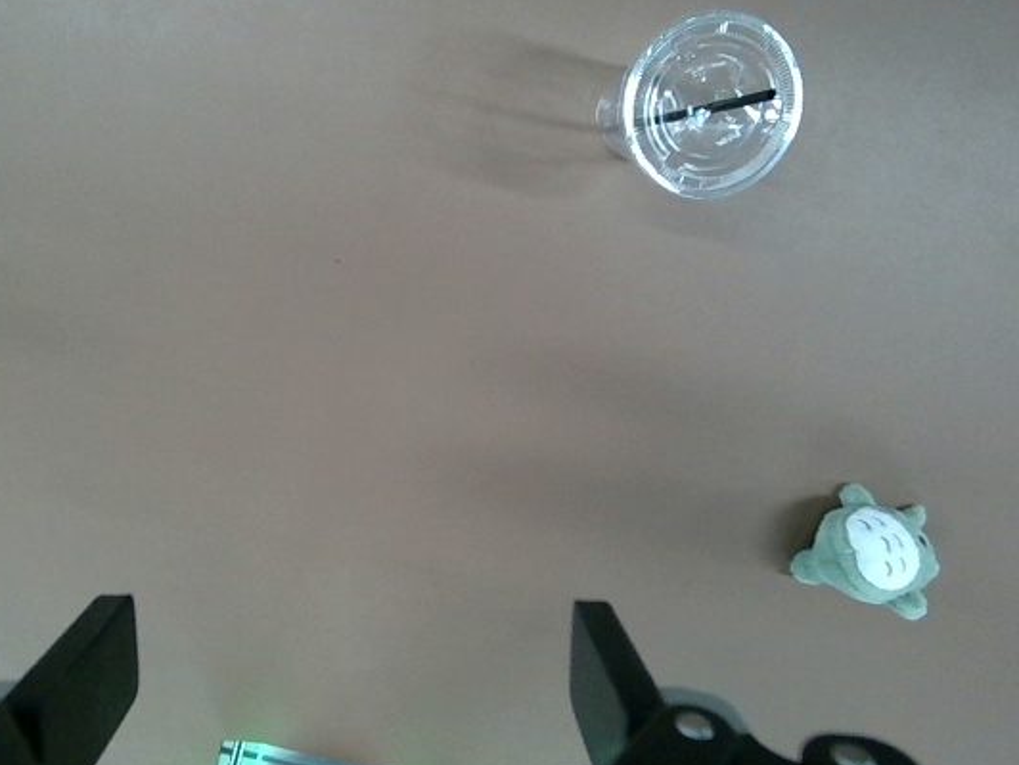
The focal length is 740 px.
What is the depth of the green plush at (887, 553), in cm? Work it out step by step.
Actual span ≈ 10.1 cm
Edge pixels: (819, 529), (938, 571)
Apparent span = sqrt((938 - 819)^2 + (571 - 529)^2) = 126 px
Distance = focal length * actual span / apparent span = 740 * 10.1 / 126 = 59.3 cm
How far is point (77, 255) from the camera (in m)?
0.57
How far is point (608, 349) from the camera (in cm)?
58.9
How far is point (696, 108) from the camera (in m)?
0.41
